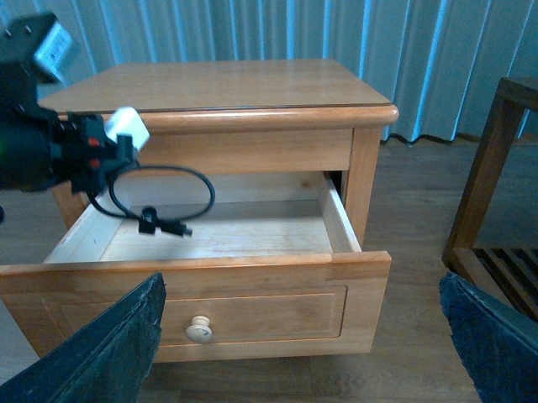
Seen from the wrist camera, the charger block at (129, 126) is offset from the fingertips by 13.0 cm to the left.
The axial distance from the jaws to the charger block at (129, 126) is 20.8 cm.
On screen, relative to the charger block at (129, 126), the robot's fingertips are lower.
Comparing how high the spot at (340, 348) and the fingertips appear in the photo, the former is lower.
